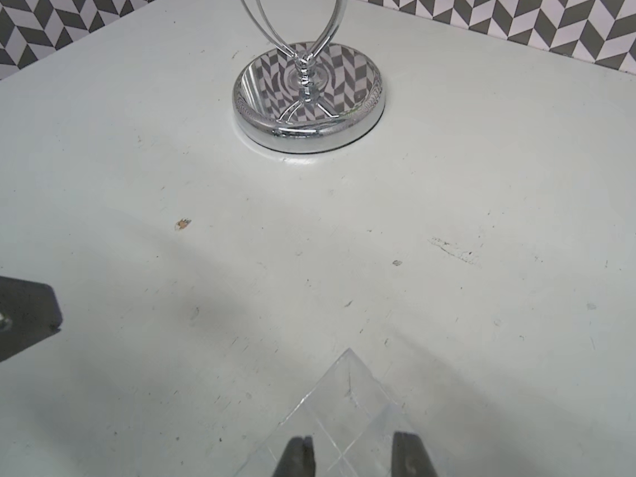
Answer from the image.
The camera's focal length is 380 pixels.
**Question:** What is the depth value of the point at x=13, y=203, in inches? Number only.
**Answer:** 12.8

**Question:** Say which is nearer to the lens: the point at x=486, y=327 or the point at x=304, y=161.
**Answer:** point at x=486, y=327

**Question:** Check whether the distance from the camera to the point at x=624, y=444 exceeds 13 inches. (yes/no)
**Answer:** no

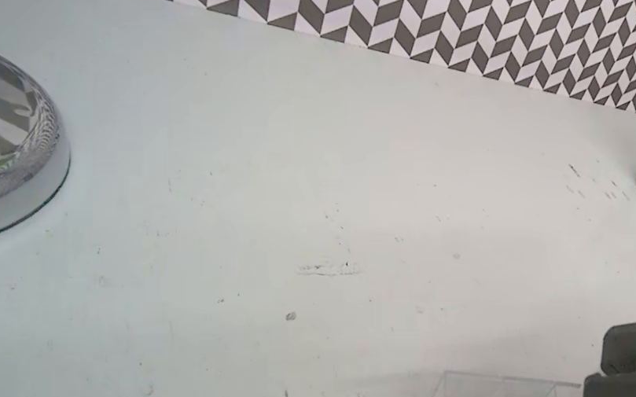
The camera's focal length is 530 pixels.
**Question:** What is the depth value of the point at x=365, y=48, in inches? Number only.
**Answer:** 23.3

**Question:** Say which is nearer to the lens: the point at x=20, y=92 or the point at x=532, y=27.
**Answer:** point at x=20, y=92

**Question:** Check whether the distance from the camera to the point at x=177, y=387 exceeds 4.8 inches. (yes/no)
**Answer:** yes

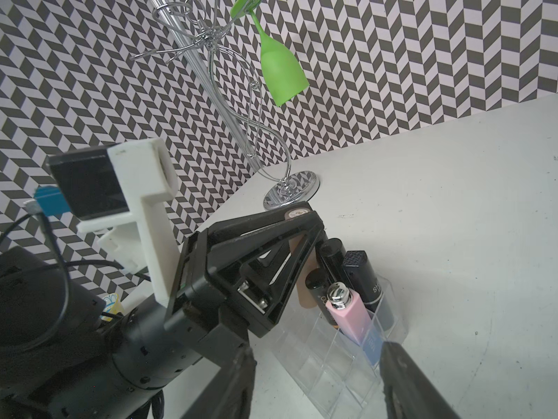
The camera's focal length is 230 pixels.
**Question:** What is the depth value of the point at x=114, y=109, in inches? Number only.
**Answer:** 25.9

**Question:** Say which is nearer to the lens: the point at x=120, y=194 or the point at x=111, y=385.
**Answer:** point at x=120, y=194

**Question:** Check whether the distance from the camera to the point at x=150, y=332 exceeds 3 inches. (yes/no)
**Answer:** yes

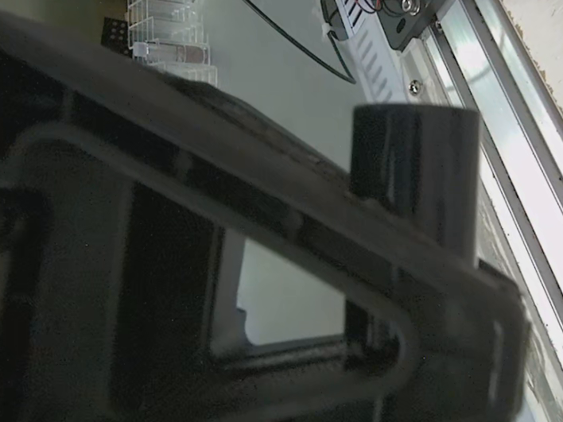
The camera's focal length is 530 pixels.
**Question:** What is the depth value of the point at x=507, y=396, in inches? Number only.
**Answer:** 2.7

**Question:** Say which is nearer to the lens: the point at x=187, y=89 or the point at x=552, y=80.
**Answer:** point at x=187, y=89

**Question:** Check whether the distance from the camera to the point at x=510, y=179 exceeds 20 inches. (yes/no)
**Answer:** no

